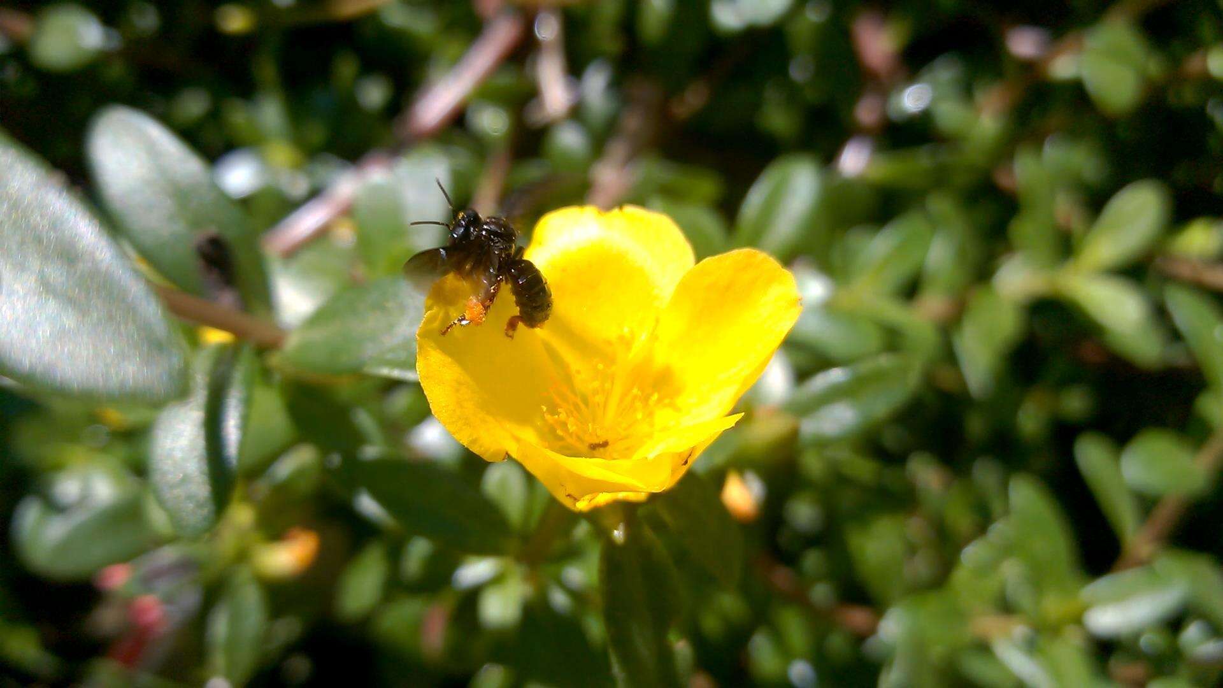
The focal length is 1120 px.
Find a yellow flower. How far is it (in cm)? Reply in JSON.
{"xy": [607, 354], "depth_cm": 6.8}
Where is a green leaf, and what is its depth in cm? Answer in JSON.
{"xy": [171, 203], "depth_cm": 7.2}
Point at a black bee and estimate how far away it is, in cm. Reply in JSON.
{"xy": [485, 268], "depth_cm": 6.0}
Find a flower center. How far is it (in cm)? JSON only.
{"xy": [606, 406], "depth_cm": 6.8}
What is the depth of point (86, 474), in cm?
10.1
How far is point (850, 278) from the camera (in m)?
0.092
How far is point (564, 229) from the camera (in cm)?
6.3
